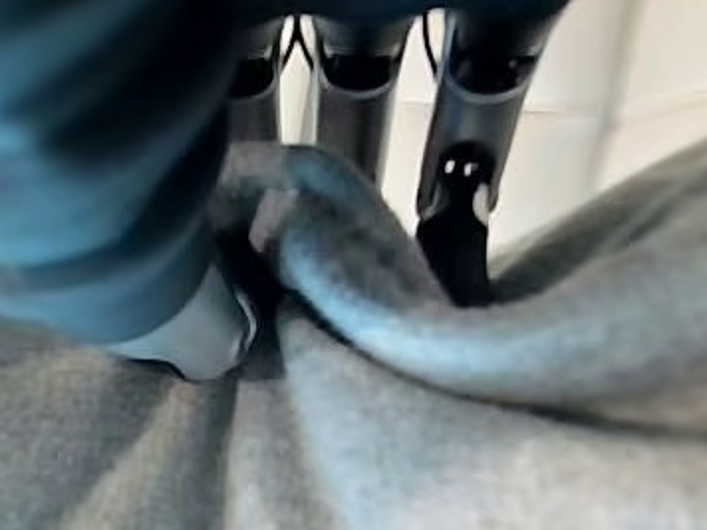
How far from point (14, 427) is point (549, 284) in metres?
0.086

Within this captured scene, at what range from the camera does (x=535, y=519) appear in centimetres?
9.4

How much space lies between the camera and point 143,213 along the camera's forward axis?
0.073 meters

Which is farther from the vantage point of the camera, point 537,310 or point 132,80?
point 537,310

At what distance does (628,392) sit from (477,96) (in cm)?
6.3

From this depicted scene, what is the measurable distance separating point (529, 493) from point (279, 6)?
7.4cm

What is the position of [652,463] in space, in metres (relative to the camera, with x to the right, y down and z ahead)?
(0.040, 0.028, 0.094)

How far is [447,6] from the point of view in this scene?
0.076 metres

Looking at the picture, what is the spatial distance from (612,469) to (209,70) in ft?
0.252

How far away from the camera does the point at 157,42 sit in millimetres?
52

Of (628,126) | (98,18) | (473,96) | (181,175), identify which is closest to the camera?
(98,18)

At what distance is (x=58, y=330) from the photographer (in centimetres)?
8.2

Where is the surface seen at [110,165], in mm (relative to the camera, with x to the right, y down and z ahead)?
(-25, -10, 62)

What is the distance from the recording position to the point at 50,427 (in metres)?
0.084

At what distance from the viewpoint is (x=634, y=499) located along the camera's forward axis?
0.092 metres

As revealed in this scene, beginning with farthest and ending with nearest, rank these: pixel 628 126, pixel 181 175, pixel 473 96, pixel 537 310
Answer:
pixel 628 126 → pixel 473 96 → pixel 537 310 → pixel 181 175

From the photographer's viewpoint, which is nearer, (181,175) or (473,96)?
(181,175)

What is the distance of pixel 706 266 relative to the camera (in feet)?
0.256

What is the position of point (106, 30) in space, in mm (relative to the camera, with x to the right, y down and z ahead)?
(-18, -17, 46)

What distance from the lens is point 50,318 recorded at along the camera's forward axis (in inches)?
3.06

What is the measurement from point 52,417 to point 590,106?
0.764m

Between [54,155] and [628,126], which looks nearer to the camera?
[54,155]
